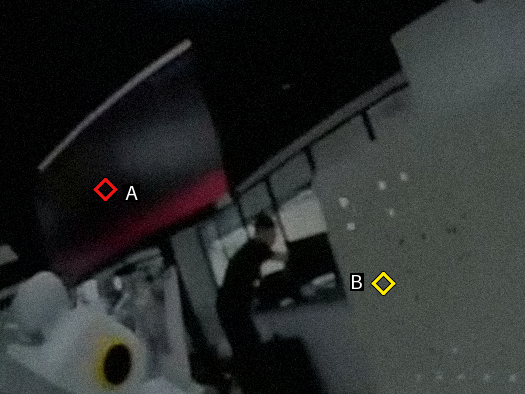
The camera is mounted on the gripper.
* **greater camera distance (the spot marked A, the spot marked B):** spot marked A
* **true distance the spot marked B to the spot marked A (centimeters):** 66.3
